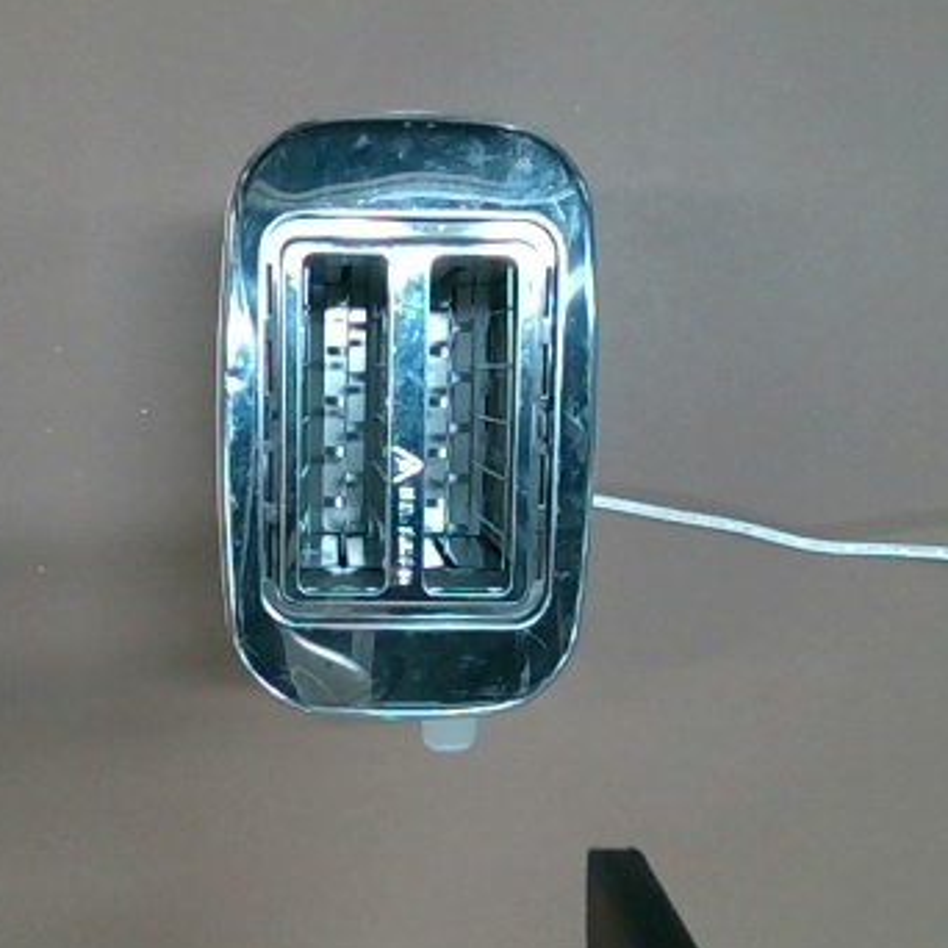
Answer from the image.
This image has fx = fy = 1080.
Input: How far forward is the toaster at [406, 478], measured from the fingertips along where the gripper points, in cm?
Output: 28.6 cm
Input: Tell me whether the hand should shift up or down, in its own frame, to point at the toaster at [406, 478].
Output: Up
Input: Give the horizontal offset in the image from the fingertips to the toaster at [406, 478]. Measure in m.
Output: Right: 0.040 m
